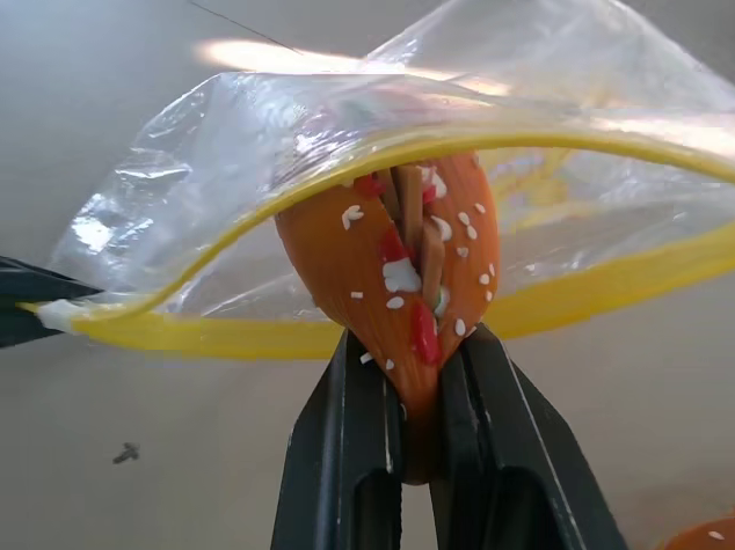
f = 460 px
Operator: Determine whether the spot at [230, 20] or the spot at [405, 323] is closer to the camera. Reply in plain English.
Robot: Between the spot at [230, 20] and the spot at [405, 323], the one that comes first in depth is the spot at [405, 323].
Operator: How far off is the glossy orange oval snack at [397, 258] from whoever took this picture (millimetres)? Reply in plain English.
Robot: The scene depth at the glossy orange oval snack at [397, 258] is 69 mm.
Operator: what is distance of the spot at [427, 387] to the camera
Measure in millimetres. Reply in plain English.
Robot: The spot at [427, 387] appears at a camera distance of 67 mm.
